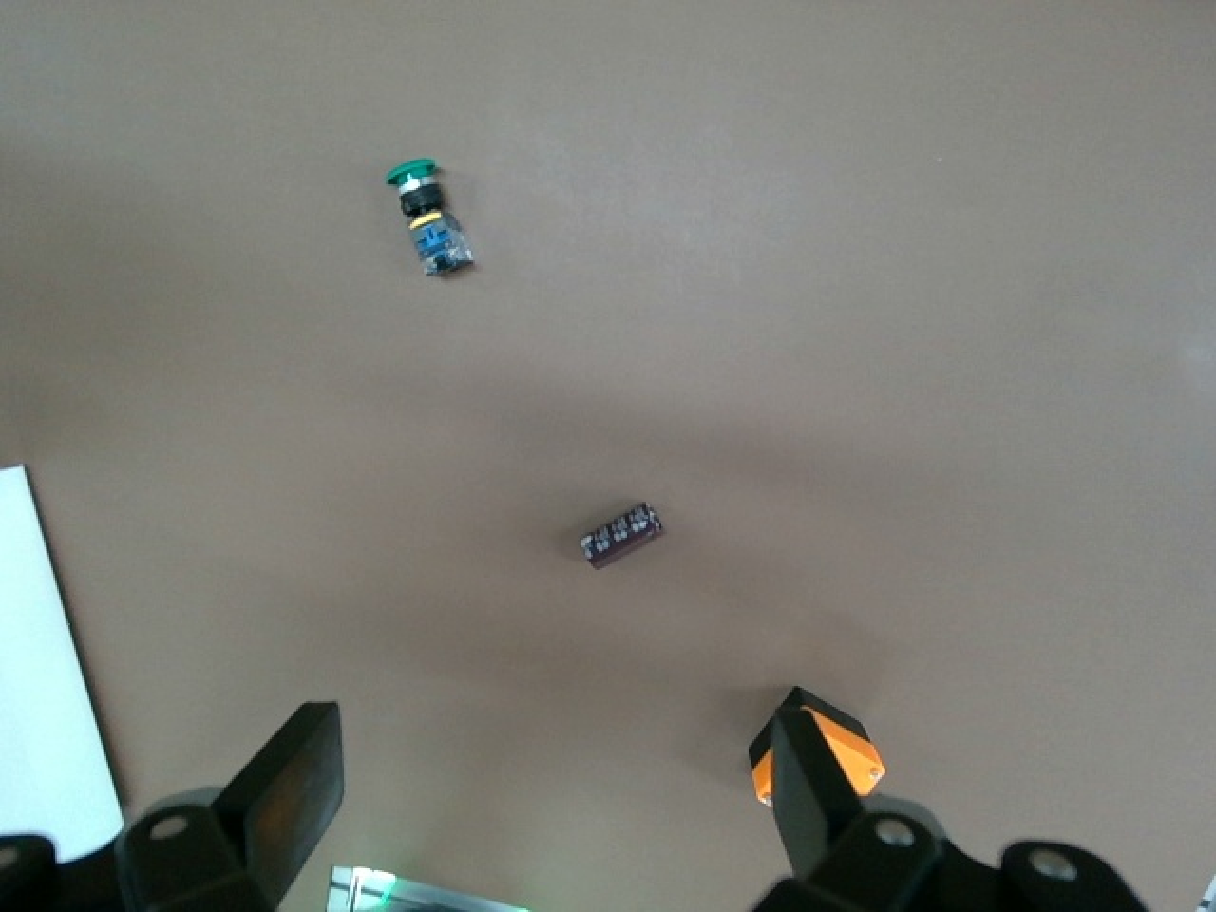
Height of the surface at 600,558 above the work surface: 2.3 cm
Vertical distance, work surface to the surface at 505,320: 0.0 cm
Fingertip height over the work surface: 43.2 cm
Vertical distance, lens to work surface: 57.8 cm
